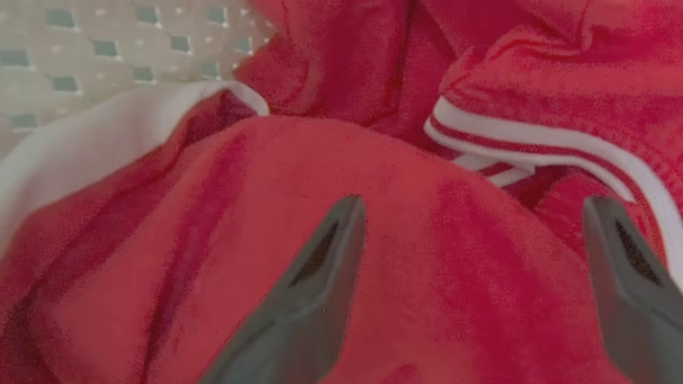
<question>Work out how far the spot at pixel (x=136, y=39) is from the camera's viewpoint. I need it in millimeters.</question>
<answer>163 millimeters</answer>
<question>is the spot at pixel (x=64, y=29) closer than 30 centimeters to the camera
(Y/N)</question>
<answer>Y</answer>
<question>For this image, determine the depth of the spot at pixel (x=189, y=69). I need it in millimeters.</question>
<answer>185 millimeters</answer>
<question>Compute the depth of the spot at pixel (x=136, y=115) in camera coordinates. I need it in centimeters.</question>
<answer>16.6 centimeters</answer>
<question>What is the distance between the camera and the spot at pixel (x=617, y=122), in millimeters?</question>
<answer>129 millimeters</answer>
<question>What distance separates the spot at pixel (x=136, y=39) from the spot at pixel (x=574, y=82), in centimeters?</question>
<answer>11.7 centimeters</answer>
